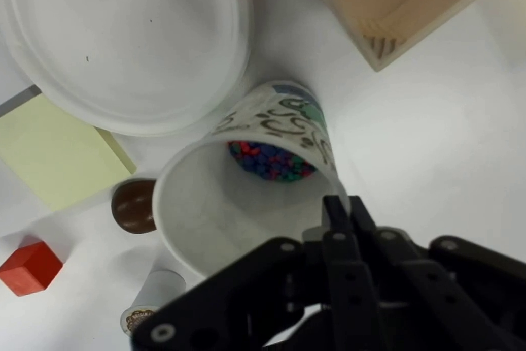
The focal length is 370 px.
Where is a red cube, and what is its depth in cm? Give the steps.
Location: (29, 268)
Opposite edges: (14, 252), (48, 286)
Apparent span = sqrt((48 - 14)**2 + (286 - 252)**2) = 48 px
Actual span ~ 4.0 cm
Depth = focal length * actual span / apparent span = 370 * 4.0 / 48 = 30.8 cm
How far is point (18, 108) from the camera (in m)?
0.245
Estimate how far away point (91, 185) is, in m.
0.274
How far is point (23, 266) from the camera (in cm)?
29.1
